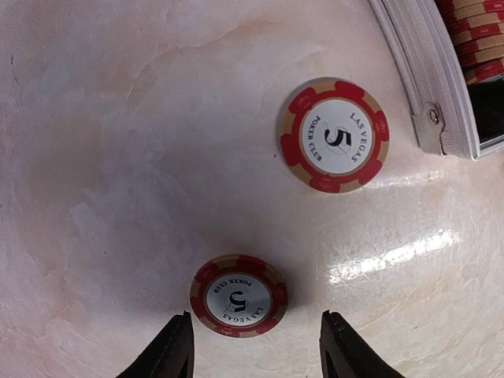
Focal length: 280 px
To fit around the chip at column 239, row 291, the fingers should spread 4 centimeters.
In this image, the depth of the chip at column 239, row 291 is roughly 11 centimeters.
